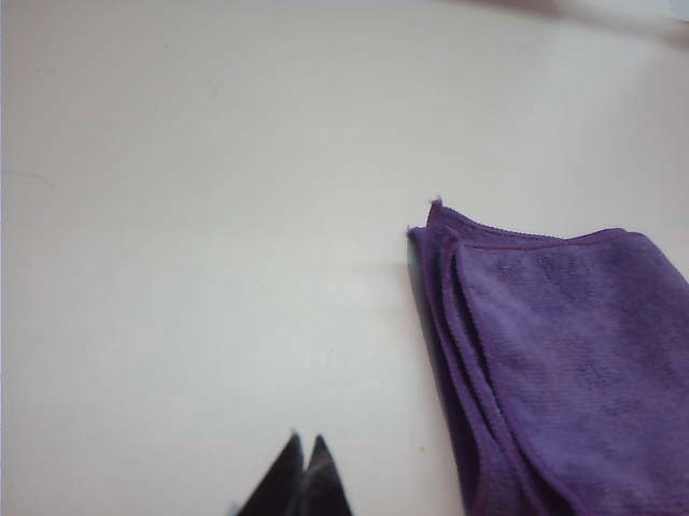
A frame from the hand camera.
How far is pixel [536, 340] to pixel [350, 288]? Measure in centimetres. Leave out the unit.

8.7

Depth to the cloth at pixel [560, 355], please. Measure in centimetres. Leave out the unit.

21.9

Camera distance of pixel [227, 119]? Measure in centimetres. Leave out the unit.

29.5

Tell me if pixel [306, 102] is nearer to the camera than 17 centimeters. Answer yes or no.

no

Estimate how far from the lens pixel [536, 340] is. Measure in centimetres. Leave out the unit.

22.0

